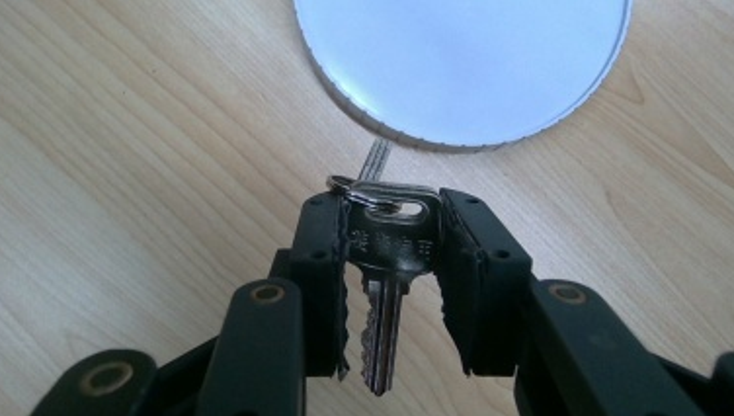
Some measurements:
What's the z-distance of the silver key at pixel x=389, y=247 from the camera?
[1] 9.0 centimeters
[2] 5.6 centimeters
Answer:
[1]
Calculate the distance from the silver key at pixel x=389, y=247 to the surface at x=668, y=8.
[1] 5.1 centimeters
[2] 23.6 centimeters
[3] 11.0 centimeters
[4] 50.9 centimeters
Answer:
[2]
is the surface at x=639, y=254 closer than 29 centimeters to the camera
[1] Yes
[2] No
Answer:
[1]
